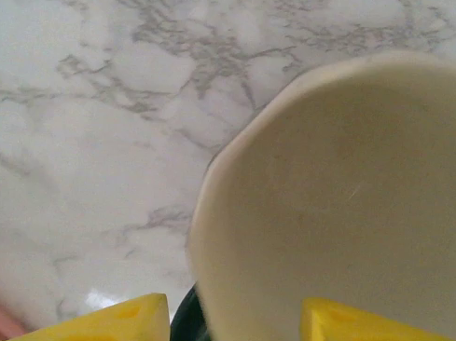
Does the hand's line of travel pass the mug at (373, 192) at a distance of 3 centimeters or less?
Nope

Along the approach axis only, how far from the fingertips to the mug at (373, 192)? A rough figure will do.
9 centimeters

